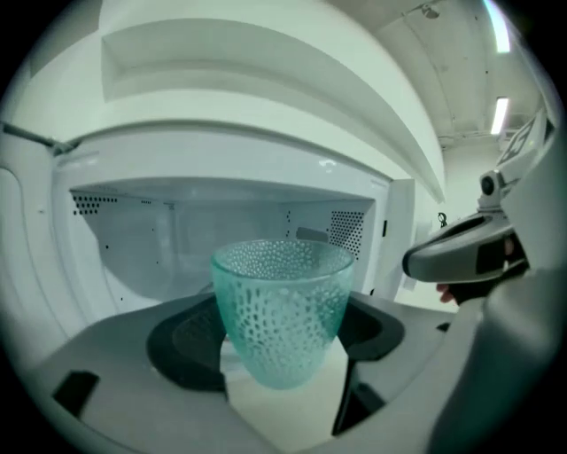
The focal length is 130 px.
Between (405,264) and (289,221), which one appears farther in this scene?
(289,221)

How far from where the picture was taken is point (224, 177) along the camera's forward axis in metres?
0.075

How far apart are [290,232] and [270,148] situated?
26.0 cm

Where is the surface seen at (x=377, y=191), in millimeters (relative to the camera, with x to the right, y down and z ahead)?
(115, -44, 141)

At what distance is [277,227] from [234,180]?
1.003 ft

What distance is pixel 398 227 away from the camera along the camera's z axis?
14.6cm

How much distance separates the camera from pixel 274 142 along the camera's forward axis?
0.267 ft

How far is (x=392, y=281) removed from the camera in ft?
0.495

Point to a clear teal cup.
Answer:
(283,306)

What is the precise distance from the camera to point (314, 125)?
0.421 m

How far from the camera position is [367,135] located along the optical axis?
559 millimetres

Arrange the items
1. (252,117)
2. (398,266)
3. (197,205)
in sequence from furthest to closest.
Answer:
(252,117) > (197,205) > (398,266)

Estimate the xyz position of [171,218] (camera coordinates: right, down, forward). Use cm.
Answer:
(-26.1, -1.9, 25.7)

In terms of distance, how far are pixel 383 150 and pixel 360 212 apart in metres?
0.835

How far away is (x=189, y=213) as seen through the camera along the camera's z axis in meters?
0.281

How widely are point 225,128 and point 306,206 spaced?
0.220 m

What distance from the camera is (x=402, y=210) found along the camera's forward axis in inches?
5.51

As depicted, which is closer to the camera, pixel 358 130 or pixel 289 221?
pixel 289 221
